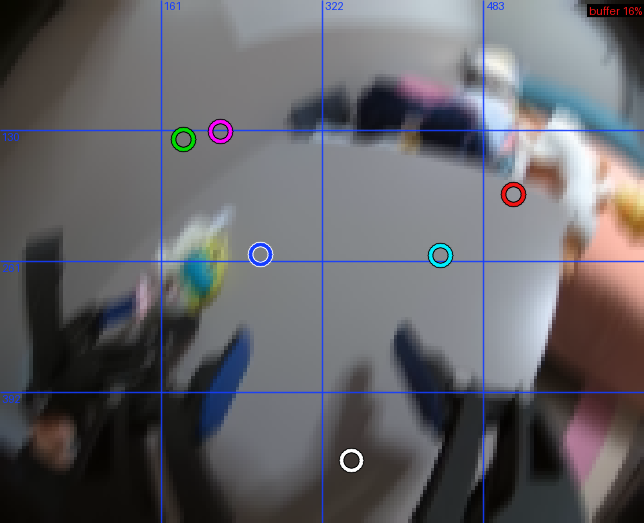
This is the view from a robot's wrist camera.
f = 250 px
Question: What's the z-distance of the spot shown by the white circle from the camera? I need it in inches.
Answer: 4.1 in

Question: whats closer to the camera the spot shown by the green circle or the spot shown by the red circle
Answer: the spot shown by the red circle

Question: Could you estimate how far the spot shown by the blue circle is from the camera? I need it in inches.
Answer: 8.9 in

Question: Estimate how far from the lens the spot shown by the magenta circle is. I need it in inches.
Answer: 14.3 in

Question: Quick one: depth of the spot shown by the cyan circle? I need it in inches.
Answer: 6.7 in

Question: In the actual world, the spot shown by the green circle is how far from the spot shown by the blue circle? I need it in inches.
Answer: 11.2 in

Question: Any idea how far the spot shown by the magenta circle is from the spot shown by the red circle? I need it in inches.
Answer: 17.6 in

